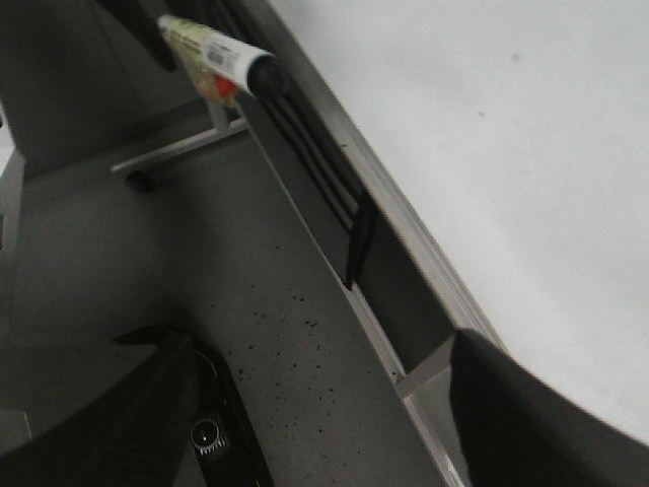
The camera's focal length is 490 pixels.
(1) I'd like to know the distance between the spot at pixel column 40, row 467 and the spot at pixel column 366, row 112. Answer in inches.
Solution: 11.8 inches
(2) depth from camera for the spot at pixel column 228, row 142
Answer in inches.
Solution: 50.2 inches
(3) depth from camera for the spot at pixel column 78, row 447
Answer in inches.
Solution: 2.7 inches
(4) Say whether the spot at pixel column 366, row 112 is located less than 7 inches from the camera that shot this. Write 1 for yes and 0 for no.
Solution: 0
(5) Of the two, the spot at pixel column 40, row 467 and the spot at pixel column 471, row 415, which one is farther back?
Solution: the spot at pixel column 471, row 415
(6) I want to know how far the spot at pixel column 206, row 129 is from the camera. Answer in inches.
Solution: 49.8 inches
